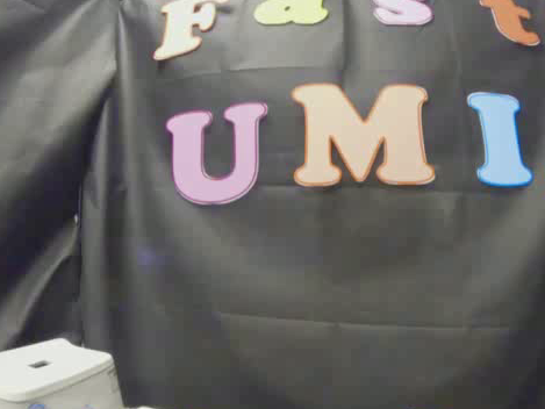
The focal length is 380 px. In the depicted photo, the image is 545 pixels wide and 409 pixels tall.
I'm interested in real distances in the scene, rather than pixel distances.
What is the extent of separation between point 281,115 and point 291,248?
16.33 inches

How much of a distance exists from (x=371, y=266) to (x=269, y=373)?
41.2cm

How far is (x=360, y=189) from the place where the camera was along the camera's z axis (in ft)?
3.011

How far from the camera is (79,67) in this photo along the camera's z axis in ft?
3.547

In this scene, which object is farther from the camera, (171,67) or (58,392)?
(171,67)

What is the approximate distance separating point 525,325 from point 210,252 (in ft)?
2.822

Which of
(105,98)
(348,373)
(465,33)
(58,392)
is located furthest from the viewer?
(105,98)

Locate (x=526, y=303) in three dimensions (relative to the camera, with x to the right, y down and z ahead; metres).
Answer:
(0.637, 0.268, 0.750)

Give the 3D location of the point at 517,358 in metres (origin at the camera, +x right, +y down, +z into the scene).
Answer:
(0.626, 0.437, 0.729)

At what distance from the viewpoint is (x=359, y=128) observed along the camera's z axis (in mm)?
947

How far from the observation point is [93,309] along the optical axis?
0.913 m

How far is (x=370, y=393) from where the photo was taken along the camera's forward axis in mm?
801

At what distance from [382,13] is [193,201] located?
2.949ft

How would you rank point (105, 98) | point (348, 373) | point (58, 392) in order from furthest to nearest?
point (105, 98) > point (348, 373) > point (58, 392)

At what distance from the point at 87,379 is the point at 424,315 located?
31.43 inches

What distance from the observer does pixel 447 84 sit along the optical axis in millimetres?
925

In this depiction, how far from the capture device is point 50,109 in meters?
0.953

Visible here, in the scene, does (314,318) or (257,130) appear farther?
(257,130)

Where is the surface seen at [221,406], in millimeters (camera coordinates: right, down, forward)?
(-157, 620, 875)

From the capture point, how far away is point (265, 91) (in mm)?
1038

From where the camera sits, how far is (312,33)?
3.467ft

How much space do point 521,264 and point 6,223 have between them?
128.2 cm

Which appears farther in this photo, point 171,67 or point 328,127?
point 171,67
